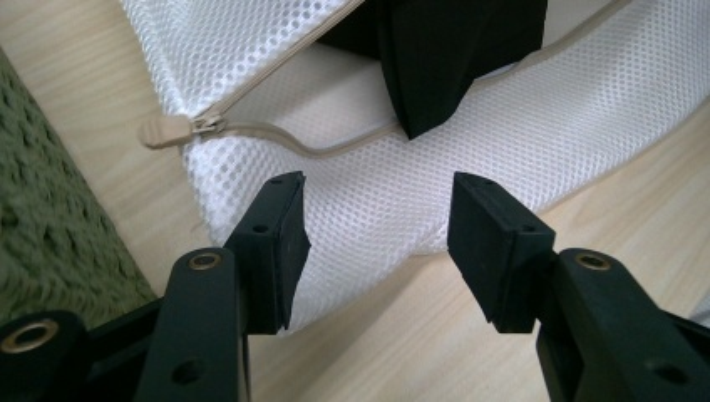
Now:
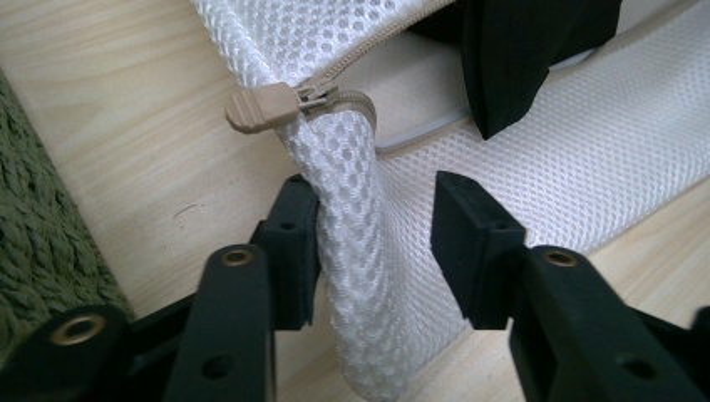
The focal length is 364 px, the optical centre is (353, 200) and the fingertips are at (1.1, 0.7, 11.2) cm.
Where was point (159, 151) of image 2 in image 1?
[176, 179]
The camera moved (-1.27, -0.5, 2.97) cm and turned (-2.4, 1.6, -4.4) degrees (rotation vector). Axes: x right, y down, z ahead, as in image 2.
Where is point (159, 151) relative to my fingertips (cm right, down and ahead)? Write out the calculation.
In image 1: (176, 179)
Lens distortion: small
With the camera's turn undone = (176, 179) rotated by (2.4, -1.6, 4.4) degrees = (165, 149)
Shift in x = 165 - 159 = 6 px, too small to triangulate
Estimated depth ≈ 14.3 cm
Right of the camera = (x - centre x) · depth / focal length = (159 - 353) · 14.3 / 364 = -7.6 cm
Down from the camera = (y - centre y) · depth / focal length = (151 - 200) · 14.3 / 364 = -1.9 cm
From the fingertips = (right, down, depth) - fingertips = (-7.6, -1.9, 14.3) - (1.1, 0.7, 11.2) = (-8.7, -2.6, 3.1) cm
If I closed now, would that point be between the fingertips? no
